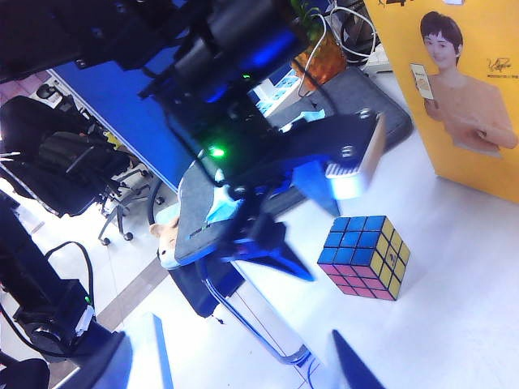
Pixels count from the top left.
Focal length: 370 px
How much more must the gripper move forward for its fingers to be level with the cube @ [365, 255]?
A: 9.7 centimetres
B: 19.1 centimetres
C: 6.9 centimetres
D: 13.6 centimetres
=> B
sideways move needed to align with the cube @ [365, 255]?
A: left: 9.5 centimetres
B: right: 9.5 centimetres
=> B
